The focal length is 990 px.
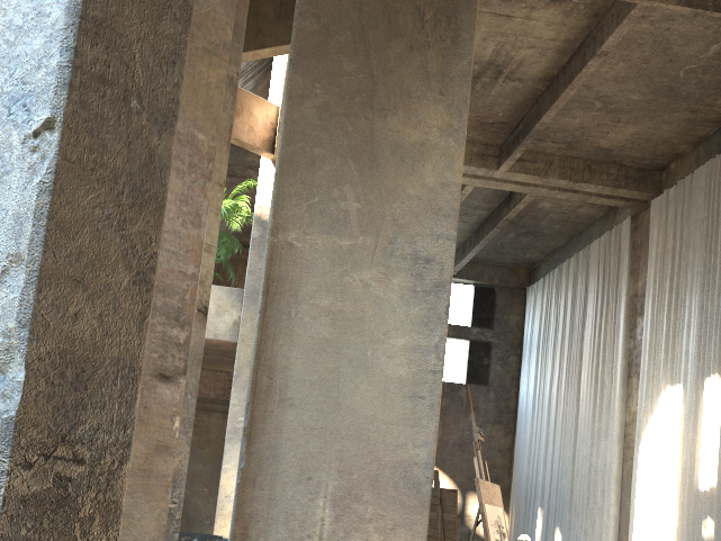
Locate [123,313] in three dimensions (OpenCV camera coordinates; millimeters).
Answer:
(-499, 90, 2070)

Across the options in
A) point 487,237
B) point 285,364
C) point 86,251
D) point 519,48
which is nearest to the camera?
point 86,251

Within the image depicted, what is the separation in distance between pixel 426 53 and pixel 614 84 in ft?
42.4

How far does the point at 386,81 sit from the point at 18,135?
13.7 ft

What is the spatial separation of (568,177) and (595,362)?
4.67 m

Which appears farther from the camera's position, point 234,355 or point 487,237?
point 487,237

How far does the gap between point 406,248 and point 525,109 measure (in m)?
14.4

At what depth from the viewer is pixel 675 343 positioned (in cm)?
1945

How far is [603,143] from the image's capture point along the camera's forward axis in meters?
20.8

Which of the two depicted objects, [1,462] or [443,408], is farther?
[443,408]

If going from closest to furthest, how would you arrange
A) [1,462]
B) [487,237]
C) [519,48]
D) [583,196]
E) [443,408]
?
[1,462] → [519,48] → [583,196] → [487,237] → [443,408]

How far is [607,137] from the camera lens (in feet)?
67.1

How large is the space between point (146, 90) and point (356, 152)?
12.4ft

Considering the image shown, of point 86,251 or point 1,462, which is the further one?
point 86,251

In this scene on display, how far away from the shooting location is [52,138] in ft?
6.53

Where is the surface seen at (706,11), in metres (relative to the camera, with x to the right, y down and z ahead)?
(4.87, -3.61, 14.45)

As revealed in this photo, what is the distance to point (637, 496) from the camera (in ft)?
65.2

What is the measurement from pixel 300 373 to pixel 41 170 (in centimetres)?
365

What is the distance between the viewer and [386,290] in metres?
5.73

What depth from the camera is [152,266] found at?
2.14 m

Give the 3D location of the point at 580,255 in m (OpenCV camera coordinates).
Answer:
(5.68, -0.35, 25.77)

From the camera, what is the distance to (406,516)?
5447 mm

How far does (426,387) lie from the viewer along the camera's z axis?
564cm
